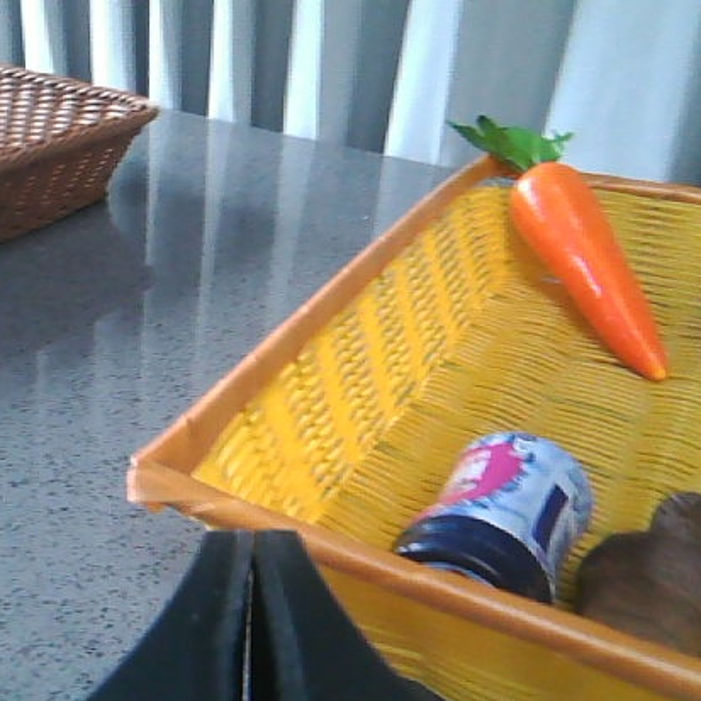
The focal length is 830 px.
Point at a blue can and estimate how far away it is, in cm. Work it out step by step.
Pixel: (511, 513)
Edge pixels: (446, 487), (580, 536)
Size in the image = √((580 - 446)² + (536 - 487)²) = 143 px
Actual size ≈ 4.5 cm
Depth = focal length × actual size / size in the image = 830 × 4.5 / 143 = 26.1 cm
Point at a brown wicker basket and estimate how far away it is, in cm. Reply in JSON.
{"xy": [36, 143], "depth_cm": 51.7}
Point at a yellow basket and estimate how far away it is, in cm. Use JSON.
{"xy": [443, 340], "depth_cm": 42.8}
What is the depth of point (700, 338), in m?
0.46
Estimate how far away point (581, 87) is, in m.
0.66
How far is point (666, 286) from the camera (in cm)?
48.7
